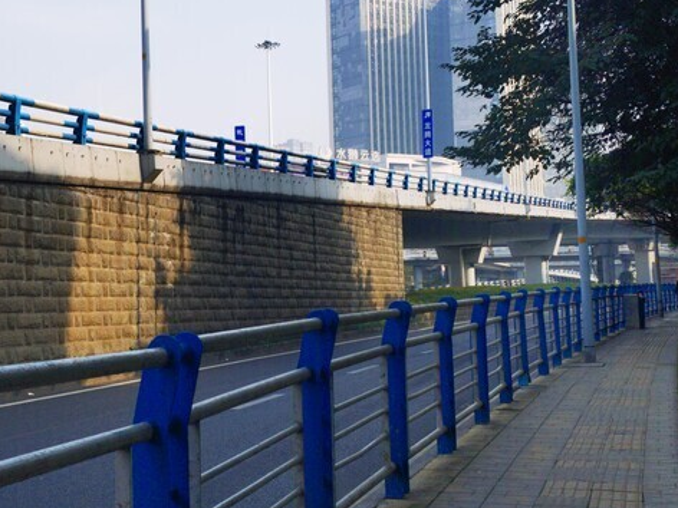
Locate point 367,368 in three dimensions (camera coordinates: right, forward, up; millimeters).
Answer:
(449, 19709, -1914)

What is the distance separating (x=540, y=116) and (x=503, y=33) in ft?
10.3

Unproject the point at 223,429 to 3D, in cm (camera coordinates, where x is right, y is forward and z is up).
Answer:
(-111, 1103, -167)

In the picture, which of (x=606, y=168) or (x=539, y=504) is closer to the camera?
(x=539, y=504)

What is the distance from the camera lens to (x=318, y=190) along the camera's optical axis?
32598 mm

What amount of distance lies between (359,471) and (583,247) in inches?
521

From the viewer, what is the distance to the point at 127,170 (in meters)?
22.0

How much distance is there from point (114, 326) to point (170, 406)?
59.2 ft

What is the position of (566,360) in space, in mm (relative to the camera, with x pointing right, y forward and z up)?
(4000, 21151, -1882)

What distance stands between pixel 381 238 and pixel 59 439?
28379 mm

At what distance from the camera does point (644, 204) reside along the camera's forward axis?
109ft

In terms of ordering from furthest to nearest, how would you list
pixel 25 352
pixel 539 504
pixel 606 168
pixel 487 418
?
pixel 606 168 > pixel 25 352 > pixel 487 418 > pixel 539 504

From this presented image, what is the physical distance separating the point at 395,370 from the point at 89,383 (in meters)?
12.0

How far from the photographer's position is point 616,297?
3398 centimetres

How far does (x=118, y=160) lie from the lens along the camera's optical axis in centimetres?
2173

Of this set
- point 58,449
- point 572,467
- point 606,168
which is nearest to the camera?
point 58,449

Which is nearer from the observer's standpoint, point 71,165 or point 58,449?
point 58,449

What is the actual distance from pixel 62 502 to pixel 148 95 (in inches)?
611

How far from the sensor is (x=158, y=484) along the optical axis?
3806 millimetres

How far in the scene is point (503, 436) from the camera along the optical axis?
35.3 ft

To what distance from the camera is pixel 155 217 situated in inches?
918

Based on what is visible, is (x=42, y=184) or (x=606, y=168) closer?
(x=42, y=184)

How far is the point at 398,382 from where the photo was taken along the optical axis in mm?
7480
